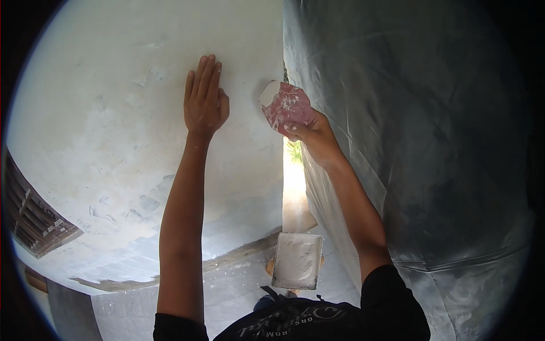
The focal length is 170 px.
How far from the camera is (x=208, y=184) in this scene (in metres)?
0.501

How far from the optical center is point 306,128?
28.2cm

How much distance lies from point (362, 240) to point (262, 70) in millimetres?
419

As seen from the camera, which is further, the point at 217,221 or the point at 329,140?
the point at 217,221

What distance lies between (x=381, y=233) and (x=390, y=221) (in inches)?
1.37

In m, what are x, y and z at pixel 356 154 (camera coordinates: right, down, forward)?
(0.188, -0.046, 0.354)

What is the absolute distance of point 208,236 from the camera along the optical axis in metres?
0.779

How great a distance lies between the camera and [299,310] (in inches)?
12.13

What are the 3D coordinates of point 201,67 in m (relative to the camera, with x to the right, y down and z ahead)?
(-0.128, -0.194, 0.253)

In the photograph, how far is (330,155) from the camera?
0.928ft

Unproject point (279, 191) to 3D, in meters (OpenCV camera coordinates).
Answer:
(0.028, 0.071, 0.720)

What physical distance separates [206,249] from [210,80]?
0.913m

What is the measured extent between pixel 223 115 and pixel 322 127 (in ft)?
0.616

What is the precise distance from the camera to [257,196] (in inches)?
26.25

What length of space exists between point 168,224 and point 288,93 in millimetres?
306

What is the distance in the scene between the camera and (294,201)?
1.764 metres

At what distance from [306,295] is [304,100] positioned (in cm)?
143.3

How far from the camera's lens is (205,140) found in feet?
1.078

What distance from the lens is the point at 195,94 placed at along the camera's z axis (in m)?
0.275
